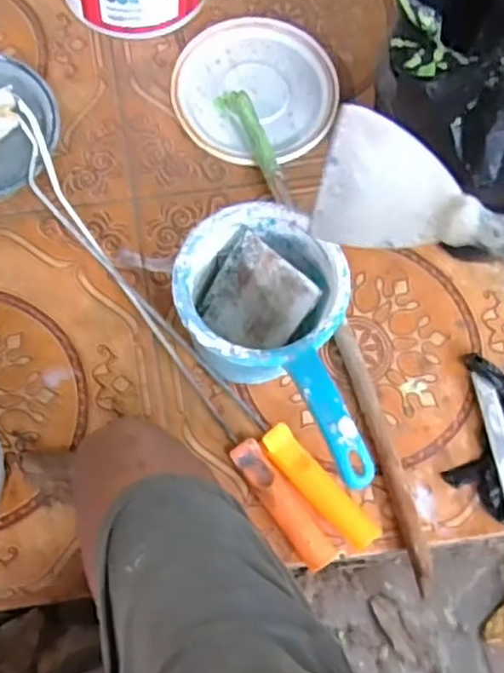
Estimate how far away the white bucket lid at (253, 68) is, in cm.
73.6
